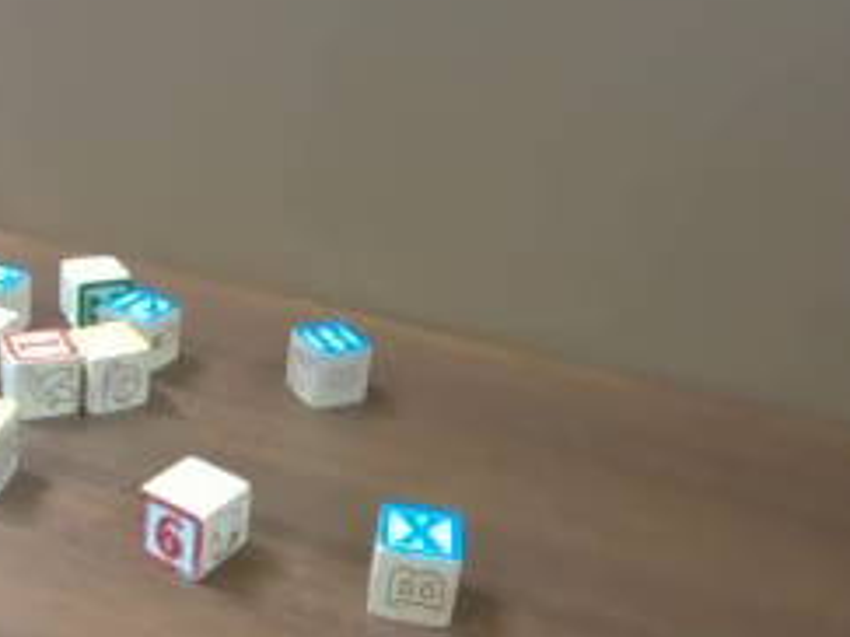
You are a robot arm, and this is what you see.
Ignore everything else; how wide is the cube at (194, 495)?
Answer:
about 37 mm
